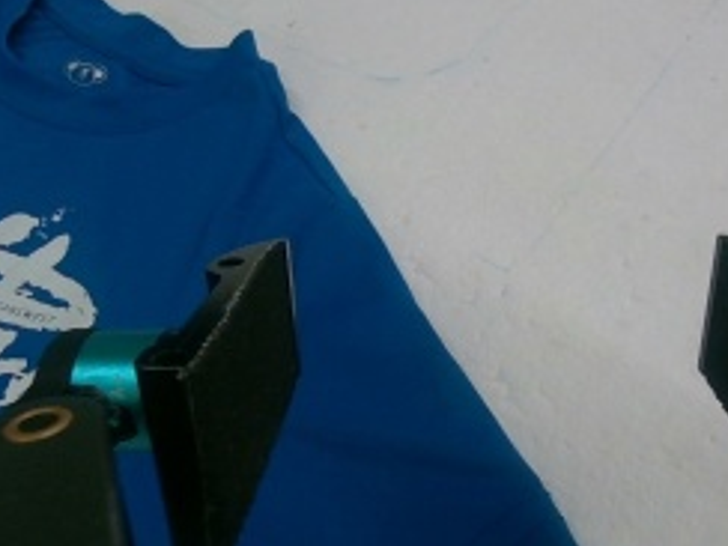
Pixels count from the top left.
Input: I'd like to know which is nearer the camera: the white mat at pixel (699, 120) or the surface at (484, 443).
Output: Going with the surface at (484, 443).
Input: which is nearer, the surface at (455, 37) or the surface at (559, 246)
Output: The surface at (559, 246) is in front.
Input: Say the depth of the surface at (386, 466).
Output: The depth is 15.6 cm.
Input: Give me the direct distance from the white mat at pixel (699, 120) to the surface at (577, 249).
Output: Close to 8.0 cm.
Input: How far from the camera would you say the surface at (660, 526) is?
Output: Roughly 14.5 cm.
